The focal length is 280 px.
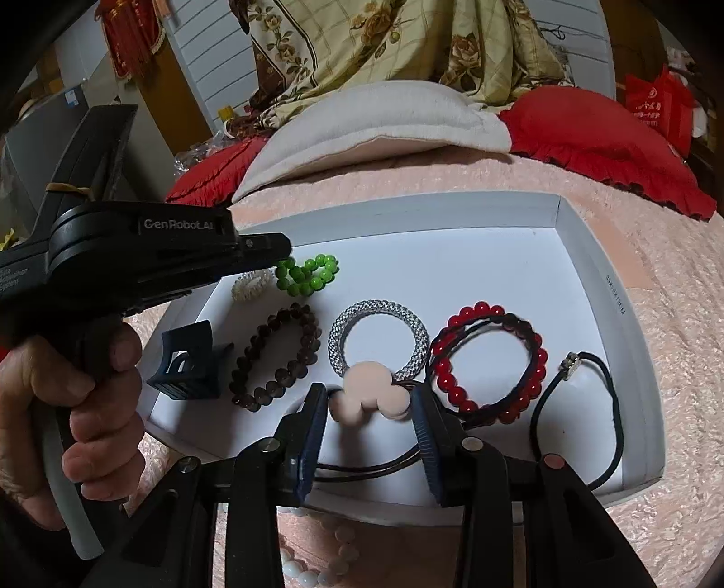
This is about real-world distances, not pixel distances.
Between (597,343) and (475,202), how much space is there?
137mm

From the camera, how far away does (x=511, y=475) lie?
65 mm

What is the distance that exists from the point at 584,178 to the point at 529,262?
0.202m

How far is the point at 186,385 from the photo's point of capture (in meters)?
0.158

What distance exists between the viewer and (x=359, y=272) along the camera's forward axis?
0.684ft

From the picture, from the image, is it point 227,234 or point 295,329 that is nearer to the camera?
point 227,234

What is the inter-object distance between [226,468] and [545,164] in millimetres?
405

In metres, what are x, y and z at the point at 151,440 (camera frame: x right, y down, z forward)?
(-0.173, 0.096, 0.162)

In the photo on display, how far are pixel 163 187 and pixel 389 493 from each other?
6.234ft

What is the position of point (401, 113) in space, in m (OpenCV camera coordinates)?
(0.045, -0.257, 0.272)

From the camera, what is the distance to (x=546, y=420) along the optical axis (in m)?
0.107

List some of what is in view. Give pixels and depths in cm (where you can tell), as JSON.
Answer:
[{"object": "pink hair tie ornament", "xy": [366, 393]}, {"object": "green bead bracelet", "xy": [307, 273]}, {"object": "white pearl bracelet", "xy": [316, 564]}, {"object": "white tray", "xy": [588, 253], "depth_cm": 13.6}, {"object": "black hair tie", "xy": [578, 408]}, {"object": "silver ring", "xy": [379, 337]}]

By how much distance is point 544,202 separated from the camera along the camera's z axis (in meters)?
0.172

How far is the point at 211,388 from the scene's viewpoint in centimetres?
16.3

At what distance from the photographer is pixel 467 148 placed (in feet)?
1.008

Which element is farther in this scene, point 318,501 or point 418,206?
point 418,206

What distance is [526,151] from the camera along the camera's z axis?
272 millimetres

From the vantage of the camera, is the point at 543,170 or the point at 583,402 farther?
the point at 543,170
